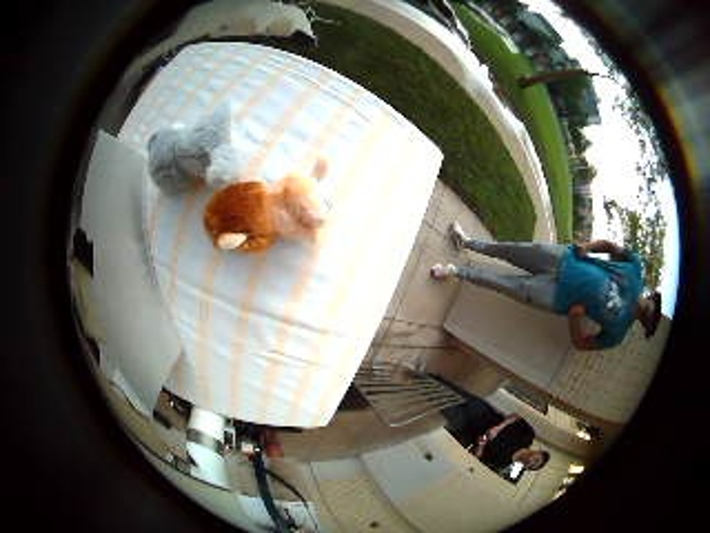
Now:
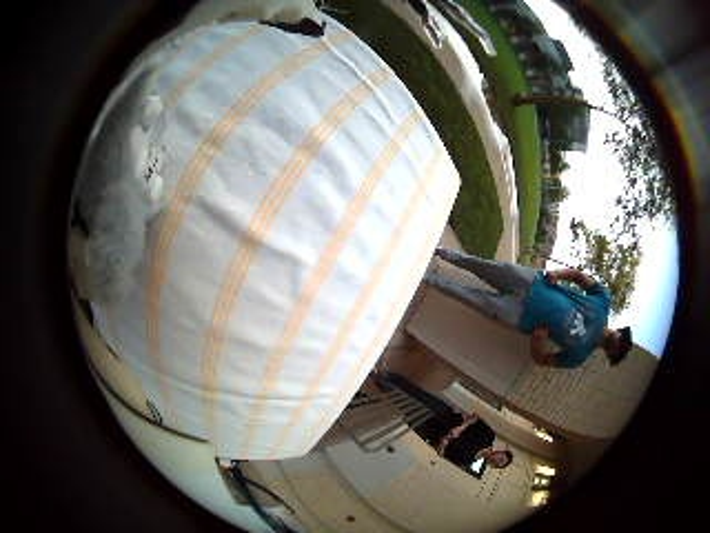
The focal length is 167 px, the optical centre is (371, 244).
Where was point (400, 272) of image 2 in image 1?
[393, 220]
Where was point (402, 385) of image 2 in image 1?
[438, 381]
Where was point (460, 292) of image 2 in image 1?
[492, 280]
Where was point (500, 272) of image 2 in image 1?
[529, 252]
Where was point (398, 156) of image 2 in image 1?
[376, 140]
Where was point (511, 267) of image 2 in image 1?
[540, 246]
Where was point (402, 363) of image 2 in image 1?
[442, 364]
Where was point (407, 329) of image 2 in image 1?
[444, 327]
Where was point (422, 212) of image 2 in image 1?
[404, 176]
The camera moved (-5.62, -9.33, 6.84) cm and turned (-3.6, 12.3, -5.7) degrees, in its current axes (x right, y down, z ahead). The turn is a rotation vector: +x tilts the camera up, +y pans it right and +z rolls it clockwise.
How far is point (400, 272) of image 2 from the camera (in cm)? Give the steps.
In image 1: (393, 220)
Lens distortion: small
Without the rotation = (393, 220) rotated by (3.6, -12.3, 5.7) degrees = (360, 210)
Parallax in y = 210 - 272 = -62 px
Pixels from centre = 210 - 244 = -34 px
Depth = (focal length * move down - pixels from centre * move ahead) / parallax = (167 * (-9.33) - (-34) * 6.84) / (-62) = (-1558.11 - (-232.56)) / (-62) = -1325.55 / (-62) = 21.4 cm
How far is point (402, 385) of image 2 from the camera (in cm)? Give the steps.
In image 1: (438, 381)
Lens distortion: too large to triangulate
Depth ~ 145.6 cm
